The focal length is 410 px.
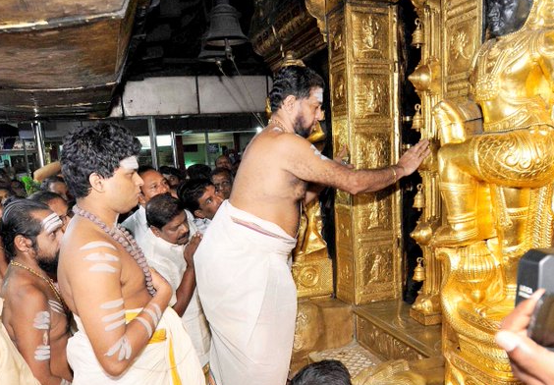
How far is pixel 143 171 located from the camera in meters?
3.89

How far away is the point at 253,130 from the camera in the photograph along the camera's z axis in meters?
12.4

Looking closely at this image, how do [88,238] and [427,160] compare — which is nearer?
[88,238]

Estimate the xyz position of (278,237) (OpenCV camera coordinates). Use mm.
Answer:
(9, 275, 2540)

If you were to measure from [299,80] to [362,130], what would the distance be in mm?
1213

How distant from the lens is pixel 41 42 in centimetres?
198

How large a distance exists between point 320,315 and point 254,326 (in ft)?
4.86

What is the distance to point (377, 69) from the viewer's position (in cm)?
360

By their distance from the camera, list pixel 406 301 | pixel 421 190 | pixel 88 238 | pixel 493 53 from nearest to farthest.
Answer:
pixel 88 238 < pixel 493 53 < pixel 421 190 < pixel 406 301

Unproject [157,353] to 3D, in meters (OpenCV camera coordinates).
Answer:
(-0.57, 0.76, 1.96)

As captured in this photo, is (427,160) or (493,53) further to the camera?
(427,160)

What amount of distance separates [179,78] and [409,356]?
6.25m

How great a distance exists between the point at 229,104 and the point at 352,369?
5560mm

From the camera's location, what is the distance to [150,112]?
7592 mm

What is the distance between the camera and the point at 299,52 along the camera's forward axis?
15.3 ft

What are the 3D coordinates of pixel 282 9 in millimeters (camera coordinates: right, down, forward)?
(60, -2031, 4571)

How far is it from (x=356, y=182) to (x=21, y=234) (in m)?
1.90

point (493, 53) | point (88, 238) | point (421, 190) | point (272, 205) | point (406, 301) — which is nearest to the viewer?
point (88, 238)

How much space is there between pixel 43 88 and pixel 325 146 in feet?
8.76

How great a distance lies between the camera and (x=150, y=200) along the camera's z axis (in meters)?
2.97

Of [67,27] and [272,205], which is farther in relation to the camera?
[272,205]

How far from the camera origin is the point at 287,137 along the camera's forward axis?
245cm

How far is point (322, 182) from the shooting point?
8.10ft
